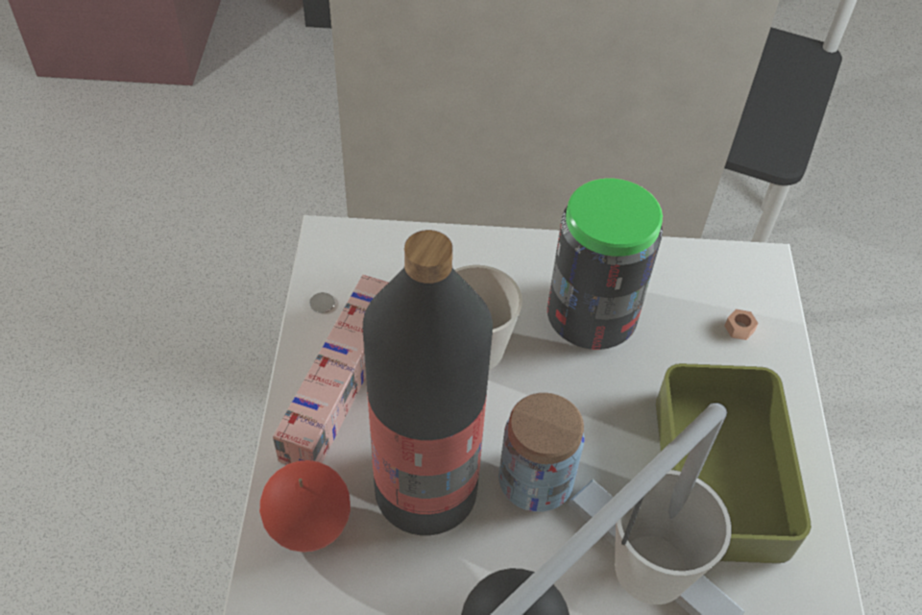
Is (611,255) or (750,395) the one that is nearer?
(611,255)

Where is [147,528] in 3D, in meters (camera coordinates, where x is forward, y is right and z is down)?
(1.797, -0.564, 0.397)

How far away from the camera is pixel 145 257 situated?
218.7 centimetres

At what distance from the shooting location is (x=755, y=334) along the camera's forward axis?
0.97 metres

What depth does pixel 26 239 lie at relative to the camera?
220.7 cm

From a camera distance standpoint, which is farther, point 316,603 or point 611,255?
point 611,255

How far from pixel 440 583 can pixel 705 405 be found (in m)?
0.30

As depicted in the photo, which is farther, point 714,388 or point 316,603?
point 714,388

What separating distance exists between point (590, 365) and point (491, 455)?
0.14 metres

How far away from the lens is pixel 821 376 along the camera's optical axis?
2.05 m

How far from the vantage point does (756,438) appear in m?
0.89

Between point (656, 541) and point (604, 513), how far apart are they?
0.658 ft

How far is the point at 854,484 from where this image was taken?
6.224 feet

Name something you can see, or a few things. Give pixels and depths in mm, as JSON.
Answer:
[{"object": "jar", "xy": [541, 452], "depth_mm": 772}, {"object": "nut", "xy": [739, 330], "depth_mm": 955}]

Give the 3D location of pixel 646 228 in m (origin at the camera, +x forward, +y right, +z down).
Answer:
(0.847, 0.158, -0.067)

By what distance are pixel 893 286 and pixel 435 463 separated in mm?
1770

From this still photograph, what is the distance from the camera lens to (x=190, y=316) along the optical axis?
2.09 metres

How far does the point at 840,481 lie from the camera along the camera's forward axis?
74.81 inches
